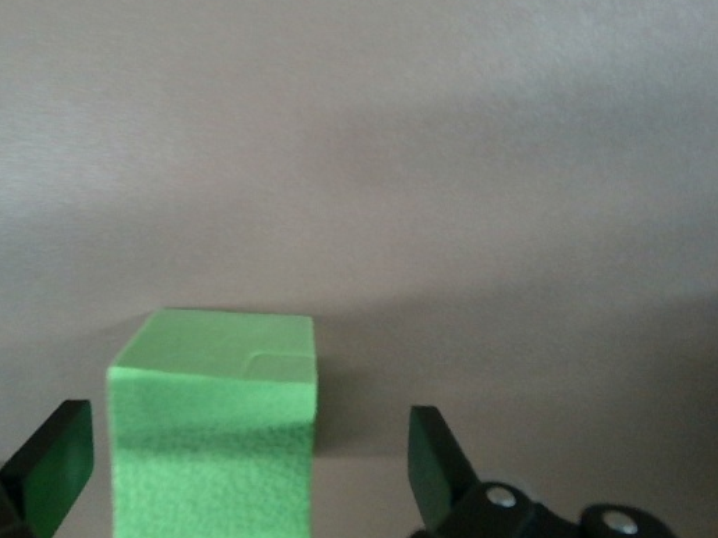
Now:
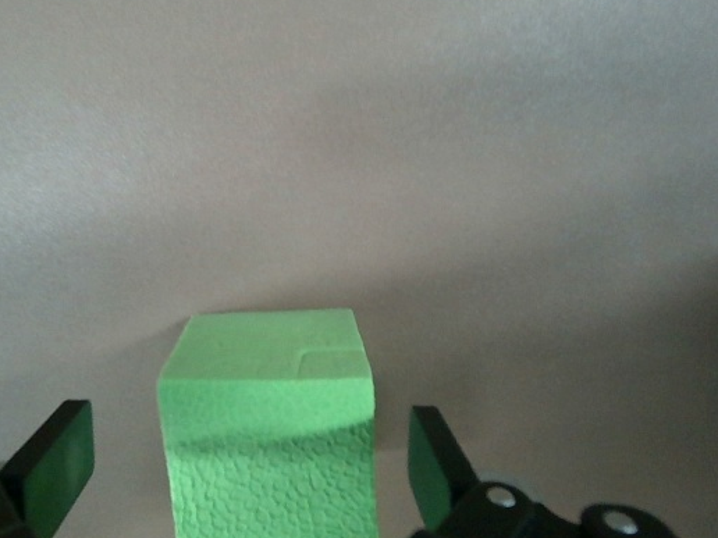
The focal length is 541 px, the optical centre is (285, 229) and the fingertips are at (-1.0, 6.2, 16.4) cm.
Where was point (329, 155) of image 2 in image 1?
[304, 171]
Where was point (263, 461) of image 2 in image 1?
[205, 455]
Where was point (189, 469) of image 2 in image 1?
[133, 456]
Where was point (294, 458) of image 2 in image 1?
[234, 454]
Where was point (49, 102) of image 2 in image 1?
[38, 94]
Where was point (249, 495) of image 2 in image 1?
[189, 487]
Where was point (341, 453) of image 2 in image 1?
[280, 454]
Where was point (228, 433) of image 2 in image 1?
[173, 424]
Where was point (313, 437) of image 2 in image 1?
[254, 436]
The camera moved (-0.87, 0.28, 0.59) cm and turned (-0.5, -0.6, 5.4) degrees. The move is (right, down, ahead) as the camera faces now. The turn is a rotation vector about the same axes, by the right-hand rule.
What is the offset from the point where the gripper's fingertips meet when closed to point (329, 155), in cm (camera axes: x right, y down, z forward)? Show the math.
In image 1: (304, 171)
Lens distortion: small
Corrected for the turn = (304, 171) rotated by (0.5, 0.6, -5.4) degrees = (304, 164)
Disparity in x = 304 - 329 = -25 px
Pixels from centre = 304 - 285 = 19 px
Depth = (focal length * move right - pixels from centre * move ahead) / disparity = (541 * (-0.87) - 19 * 0.59) / (-25) = (-470.67 - 11.21) / (-25) = -481.88 / (-25) = 19.3 cm
Right of the camera = (x - centre x) * depth / focal length = (329 - 285) * 19.3 / 541 = 1.6 cm
Down from the camera = (y - centre y) * depth / focal length = (155 - 229) * 19.3 / 541 = -2.6 cm
From the fingertips = (right, down, depth) - fingertips = (1.6, -2.6, 19.3) - (-1.0, 6.2, 16.4) = (2.6, -8.8, 2.9) cm
Is that point where the fingertips would close? no
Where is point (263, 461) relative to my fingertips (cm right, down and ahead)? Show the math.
In image 1: (205, 455)
Lens distortion: small
Corrected for the turn = (205, 455) rotated by (0.5, 0.6, -5.4) degrees = (232, 455)
Disparity in x = 232 - 263 = -31 px
Pixels from centre = 232 - 285 = -53 px
Depth = (focal length * move right - pixels from centre * move ahead) / disparity = (541 * (-0.87) - (-53) * 0.59) / (-31) = (-470.67 - (-31.27)) / (-31) = -439.4 / (-31) = 14.2 cm
Right of the camera = (x - centre x) * depth / focal length = (263 - 285) * 14.2 / 541 = -0.6 cm
Down from the camera = (y - centre y) * depth / focal length = (461 - 229) * 14.2 / 541 = 6.1 cm
From the fingertips = (right, down, depth) - fingertips = (-0.6, 6.1, 14.2) - (-1.0, 6.2, 16.4) = (0.4, -0.1, -2.2) cm
Is that point where the fingertips would close? yes
